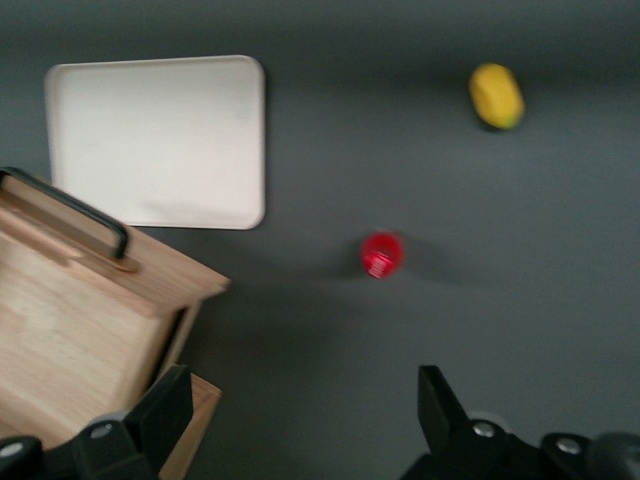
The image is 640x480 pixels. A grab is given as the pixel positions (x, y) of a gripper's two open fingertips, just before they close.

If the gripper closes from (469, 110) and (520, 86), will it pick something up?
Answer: Yes

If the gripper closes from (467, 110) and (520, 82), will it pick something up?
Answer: Yes

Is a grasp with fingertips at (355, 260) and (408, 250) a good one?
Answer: Yes

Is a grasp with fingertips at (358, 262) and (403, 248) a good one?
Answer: Yes

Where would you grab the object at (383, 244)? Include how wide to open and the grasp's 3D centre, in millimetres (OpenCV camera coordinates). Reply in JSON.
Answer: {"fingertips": [[356, 253], [406, 255]], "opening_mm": 68, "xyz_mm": [78, 19, 527]}

